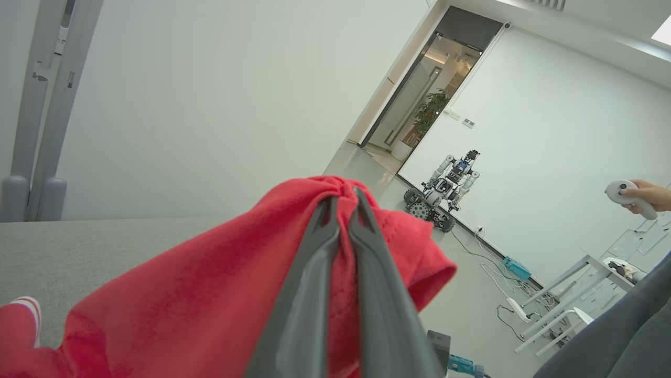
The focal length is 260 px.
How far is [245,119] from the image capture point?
2.737 feet

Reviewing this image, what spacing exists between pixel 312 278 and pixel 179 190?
92.5 cm

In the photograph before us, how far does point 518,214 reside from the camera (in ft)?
10.763

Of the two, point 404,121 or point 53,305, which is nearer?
point 53,305

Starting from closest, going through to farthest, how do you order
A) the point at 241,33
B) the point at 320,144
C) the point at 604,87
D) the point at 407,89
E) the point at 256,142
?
1. the point at 241,33
2. the point at 256,142
3. the point at 320,144
4. the point at 604,87
5. the point at 407,89

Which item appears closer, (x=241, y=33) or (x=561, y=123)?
(x=241, y=33)

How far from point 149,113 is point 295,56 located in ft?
1.465

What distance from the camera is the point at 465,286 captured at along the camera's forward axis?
2.263m

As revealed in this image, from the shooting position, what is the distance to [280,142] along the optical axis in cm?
100.4

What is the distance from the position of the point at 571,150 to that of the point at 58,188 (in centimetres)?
429.3

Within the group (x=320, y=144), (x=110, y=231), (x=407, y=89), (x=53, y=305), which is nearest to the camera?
(x=53, y=305)

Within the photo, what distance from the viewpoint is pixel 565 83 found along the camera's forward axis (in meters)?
3.028

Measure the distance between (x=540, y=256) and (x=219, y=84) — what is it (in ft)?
13.163

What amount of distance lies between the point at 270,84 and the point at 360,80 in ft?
1.418

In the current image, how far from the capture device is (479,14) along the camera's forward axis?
3.477 m

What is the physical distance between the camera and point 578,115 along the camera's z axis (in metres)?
2.964

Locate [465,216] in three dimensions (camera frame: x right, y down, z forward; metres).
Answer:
(1.831, 0.502, 3.573)

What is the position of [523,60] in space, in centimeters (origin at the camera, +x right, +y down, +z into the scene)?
(245.8, -157.5, 325.5)

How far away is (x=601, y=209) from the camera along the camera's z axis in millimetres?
2850

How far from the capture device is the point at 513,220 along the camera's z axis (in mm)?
3311

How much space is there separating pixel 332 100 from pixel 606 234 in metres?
3.743

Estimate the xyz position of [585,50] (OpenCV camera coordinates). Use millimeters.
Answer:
(3006, -1569, 2912)

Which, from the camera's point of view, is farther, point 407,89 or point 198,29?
point 407,89
